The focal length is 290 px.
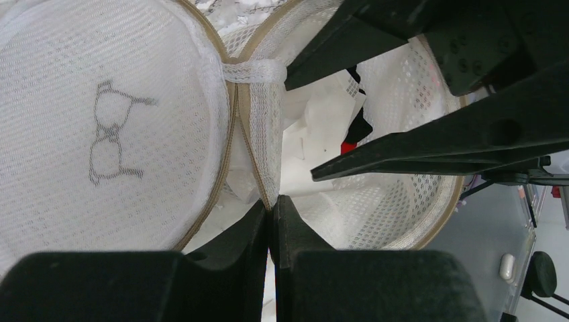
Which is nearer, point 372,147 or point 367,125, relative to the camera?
point 372,147

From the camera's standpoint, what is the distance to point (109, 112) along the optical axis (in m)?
0.150

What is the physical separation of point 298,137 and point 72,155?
0.495ft

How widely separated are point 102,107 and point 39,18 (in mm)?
58

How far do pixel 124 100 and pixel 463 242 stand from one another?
24.00 inches

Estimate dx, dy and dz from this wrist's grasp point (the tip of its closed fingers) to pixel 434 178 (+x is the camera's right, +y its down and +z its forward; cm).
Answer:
(10.5, -1.0, 4.2)

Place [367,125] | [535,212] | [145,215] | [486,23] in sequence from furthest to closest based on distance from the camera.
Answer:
[535,212] > [367,125] > [145,215] > [486,23]

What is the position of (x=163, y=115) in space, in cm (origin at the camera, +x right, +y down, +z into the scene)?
(-6.1, -2.4, 14.2)

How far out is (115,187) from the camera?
0.145m

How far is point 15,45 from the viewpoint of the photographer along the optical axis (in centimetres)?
15.1

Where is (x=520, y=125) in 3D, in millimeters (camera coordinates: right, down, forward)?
(66, -11, 81)

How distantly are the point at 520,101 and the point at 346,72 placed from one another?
16.0 centimetres

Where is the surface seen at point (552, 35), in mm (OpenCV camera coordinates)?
(81, -39, 88)

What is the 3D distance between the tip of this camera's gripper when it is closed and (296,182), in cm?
8.3

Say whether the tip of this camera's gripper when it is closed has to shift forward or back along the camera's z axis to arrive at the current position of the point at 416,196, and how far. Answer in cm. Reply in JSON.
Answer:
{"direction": "forward", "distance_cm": 5.1}

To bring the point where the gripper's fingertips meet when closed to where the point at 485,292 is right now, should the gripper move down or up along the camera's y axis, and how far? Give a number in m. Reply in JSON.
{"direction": "down", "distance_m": 0.254}

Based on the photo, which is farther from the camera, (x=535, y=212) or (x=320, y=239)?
(x=535, y=212)

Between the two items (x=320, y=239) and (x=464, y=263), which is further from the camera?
(x=464, y=263)

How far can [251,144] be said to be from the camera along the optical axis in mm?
127

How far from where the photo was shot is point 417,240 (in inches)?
7.38

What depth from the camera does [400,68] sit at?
0.188 m

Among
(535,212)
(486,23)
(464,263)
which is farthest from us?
(535,212)

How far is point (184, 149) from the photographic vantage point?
5.37 inches

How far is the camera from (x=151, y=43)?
0.145m

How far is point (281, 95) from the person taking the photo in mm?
130

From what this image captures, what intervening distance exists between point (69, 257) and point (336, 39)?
124 mm

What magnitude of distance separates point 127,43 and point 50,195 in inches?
3.42
